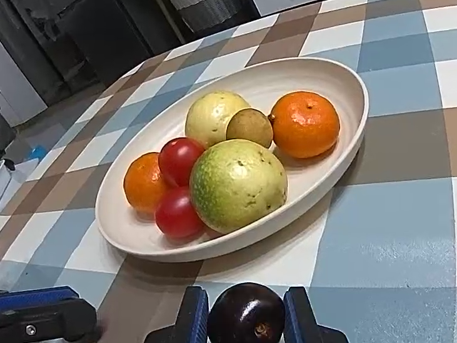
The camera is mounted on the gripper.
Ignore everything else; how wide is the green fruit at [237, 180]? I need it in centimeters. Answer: 4.6 cm.
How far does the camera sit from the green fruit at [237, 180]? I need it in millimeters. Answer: 173 mm.
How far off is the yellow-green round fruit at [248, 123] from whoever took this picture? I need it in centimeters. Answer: 20.5 cm.
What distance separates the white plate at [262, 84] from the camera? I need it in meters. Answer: 0.305 m.
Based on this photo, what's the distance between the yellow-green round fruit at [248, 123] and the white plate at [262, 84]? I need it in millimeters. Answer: 116 mm.
